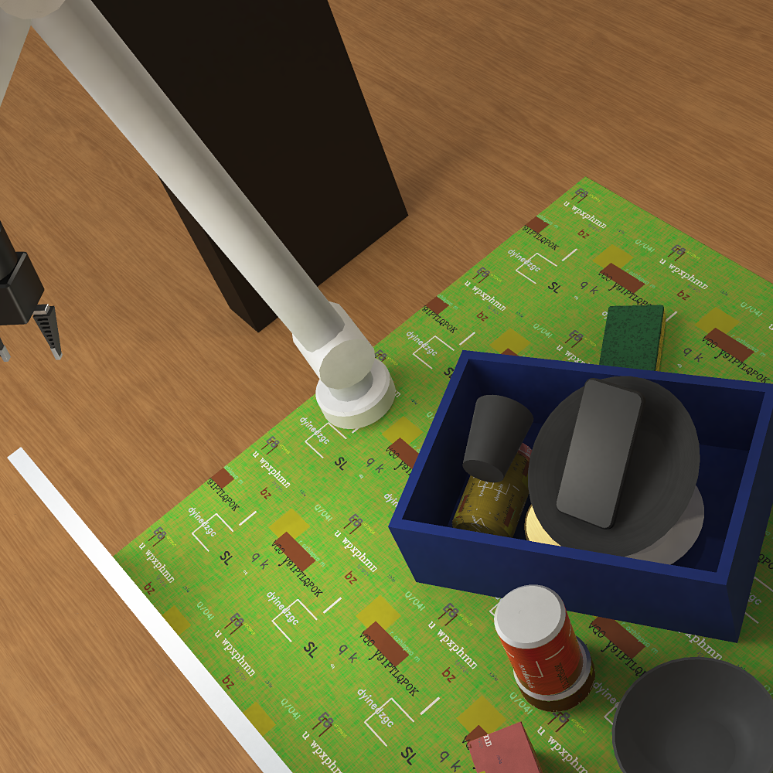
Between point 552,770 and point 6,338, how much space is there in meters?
1.988

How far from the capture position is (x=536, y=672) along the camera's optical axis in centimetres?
145.0

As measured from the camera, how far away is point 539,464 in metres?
1.609

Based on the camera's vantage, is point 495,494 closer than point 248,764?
Yes

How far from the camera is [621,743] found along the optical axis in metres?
1.436

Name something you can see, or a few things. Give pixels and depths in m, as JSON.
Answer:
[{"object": "sponge", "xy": [634, 337], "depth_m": 1.779}]

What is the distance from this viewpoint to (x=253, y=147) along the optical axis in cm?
264.3

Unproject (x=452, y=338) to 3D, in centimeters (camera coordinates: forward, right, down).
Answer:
(190.2, 8.9, -6.5)

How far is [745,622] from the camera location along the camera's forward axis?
1.519 m

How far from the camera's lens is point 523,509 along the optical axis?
66.54 inches

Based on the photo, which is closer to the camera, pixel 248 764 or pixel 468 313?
pixel 468 313

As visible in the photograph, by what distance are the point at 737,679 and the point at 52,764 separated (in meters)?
1.354

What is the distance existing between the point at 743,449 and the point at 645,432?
16.4 cm

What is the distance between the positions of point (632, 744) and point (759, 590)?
0.757 feet

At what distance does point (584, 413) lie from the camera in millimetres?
1555

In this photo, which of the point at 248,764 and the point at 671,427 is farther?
the point at 248,764

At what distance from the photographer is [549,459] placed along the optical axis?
160.8 centimetres

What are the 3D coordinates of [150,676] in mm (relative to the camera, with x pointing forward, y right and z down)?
(2434, -407, 501)
